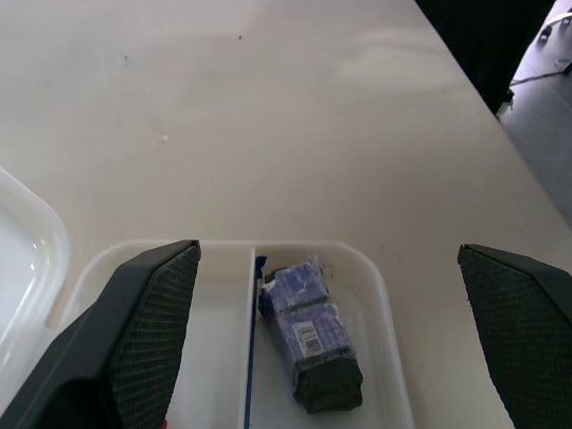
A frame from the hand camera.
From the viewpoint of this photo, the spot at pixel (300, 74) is 249 millimetres away.
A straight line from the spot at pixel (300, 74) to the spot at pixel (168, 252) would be 186 millimetres long.
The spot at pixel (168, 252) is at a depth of 89 millimetres.
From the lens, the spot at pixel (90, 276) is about 135 millimetres away.
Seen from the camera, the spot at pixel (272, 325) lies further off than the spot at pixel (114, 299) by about 63 millimetres.
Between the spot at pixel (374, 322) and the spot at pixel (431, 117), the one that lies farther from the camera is the spot at pixel (431, 117).
